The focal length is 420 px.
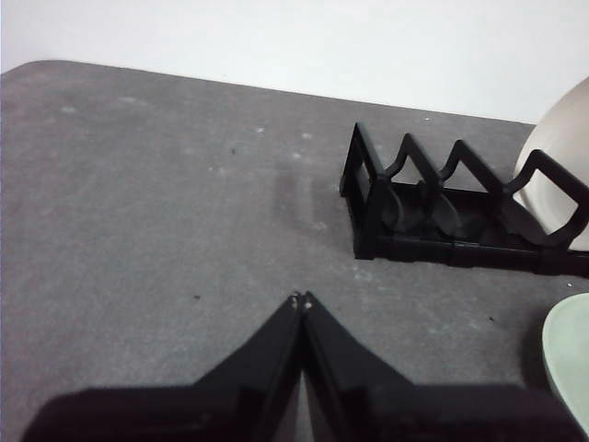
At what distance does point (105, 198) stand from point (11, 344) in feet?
0.527

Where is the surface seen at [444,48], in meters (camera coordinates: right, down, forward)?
(0.240, -0.291, 0.705)

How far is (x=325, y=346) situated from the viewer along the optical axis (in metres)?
0.094

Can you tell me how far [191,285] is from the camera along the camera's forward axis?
0.297 metres

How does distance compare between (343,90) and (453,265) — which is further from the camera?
(343,90)

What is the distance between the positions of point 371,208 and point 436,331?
0.337 ft

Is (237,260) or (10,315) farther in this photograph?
(237,260)

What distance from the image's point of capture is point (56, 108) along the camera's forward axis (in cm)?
51.6

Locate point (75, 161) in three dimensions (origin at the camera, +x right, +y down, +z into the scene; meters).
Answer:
(-0.222, -0.059, 0.414)

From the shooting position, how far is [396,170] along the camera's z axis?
425 millimetres

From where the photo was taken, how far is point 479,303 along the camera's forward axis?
1.081 ft

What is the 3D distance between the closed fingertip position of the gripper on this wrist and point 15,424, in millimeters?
173

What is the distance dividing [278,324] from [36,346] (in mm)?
201

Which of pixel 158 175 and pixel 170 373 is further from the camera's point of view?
pixel 158 175

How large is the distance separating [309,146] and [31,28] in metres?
0.490

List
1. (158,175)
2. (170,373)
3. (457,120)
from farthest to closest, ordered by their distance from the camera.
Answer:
1. (457,120)
2. (158,175)
3. (170,373)

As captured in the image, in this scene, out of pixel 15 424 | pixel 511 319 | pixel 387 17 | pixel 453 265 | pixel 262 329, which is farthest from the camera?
pixel 387 17

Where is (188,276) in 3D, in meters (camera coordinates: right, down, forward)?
(-0.082, 0.040, 0.303)

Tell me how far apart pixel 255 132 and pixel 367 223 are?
26.7cm

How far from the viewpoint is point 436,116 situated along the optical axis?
2.414ft

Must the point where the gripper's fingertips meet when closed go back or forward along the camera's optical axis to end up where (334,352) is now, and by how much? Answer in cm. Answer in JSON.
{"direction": "back", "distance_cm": 3.2}

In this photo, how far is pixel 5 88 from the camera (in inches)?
21.54

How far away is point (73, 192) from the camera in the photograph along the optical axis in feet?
1.211

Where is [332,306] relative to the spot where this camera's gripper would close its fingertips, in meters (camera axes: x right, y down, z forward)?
(0.022, 0.031, 0.179)

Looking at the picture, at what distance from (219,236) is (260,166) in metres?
0.142

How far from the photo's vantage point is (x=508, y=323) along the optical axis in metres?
0.315

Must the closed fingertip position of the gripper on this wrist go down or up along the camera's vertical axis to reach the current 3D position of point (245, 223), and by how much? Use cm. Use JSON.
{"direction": "up", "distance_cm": 2.8}
